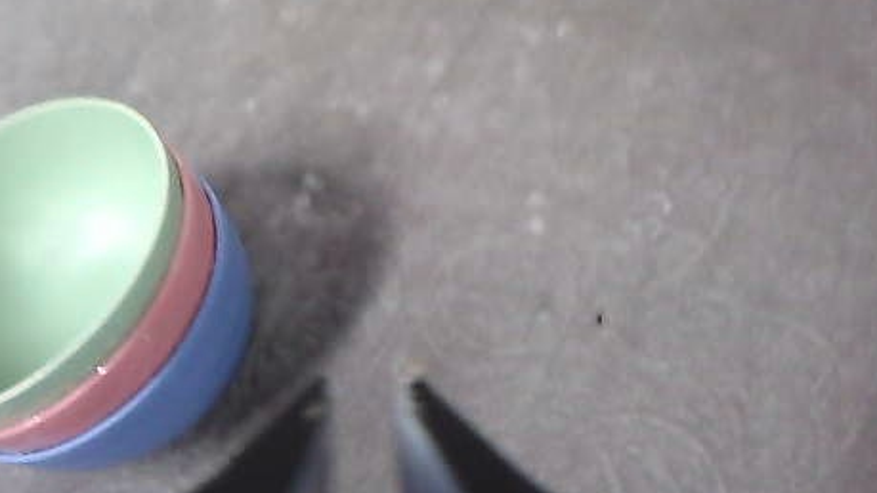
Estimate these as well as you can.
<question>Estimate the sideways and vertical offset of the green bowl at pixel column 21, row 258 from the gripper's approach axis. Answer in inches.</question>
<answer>6.4 left and 3.5 down</answer>
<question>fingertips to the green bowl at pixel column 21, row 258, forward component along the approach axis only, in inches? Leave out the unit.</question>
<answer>10.4</answer>
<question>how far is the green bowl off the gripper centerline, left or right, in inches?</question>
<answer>6.4 left</answer>
